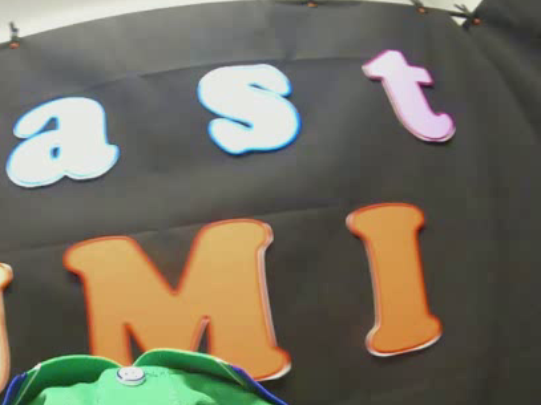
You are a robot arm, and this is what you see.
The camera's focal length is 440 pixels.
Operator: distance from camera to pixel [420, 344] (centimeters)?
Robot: It's 78.8 cm away.
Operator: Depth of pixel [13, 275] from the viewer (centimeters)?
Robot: Depth: 73.8 cm.
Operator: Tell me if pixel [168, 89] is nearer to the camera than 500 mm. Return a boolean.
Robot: false
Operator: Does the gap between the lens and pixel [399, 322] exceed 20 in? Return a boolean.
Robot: true
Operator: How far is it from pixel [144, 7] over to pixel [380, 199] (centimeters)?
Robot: 91.7 cm or so.
